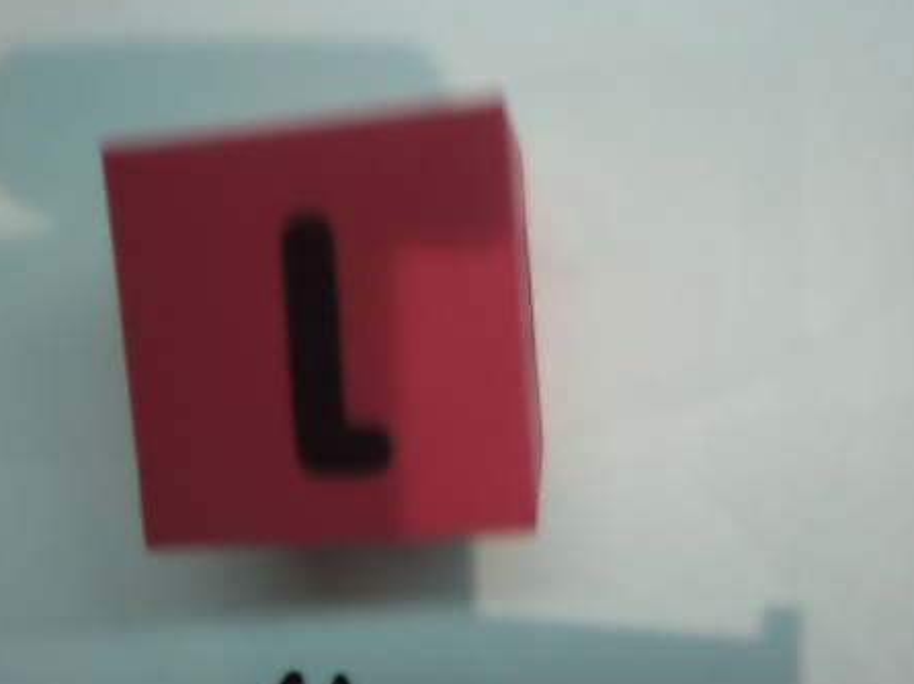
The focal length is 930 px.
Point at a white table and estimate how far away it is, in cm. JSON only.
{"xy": [798, 93], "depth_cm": 14.8}
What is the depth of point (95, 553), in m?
0.176
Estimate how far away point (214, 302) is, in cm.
11.5
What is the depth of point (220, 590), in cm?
17.2
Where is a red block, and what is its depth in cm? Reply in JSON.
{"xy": [322, 338], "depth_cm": 11.3}
